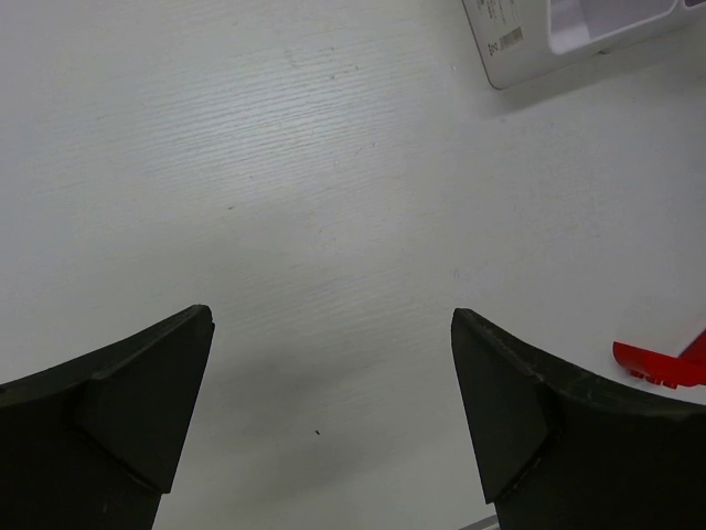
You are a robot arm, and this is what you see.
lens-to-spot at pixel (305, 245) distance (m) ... 0.312
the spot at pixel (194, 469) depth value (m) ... 0.310
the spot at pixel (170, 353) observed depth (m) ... 0.117
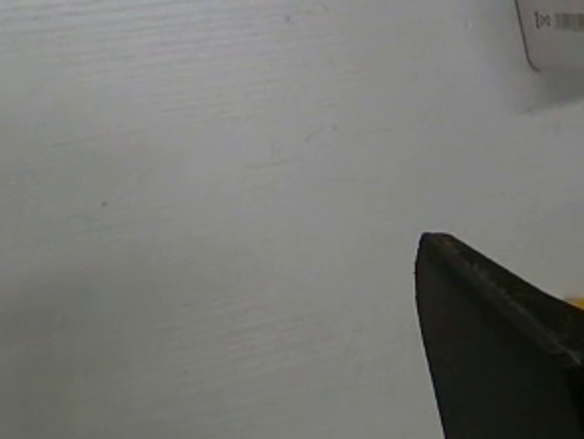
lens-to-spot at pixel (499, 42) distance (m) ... 0.384
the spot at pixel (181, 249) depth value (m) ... 0.350
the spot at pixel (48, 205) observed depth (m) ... 0.329
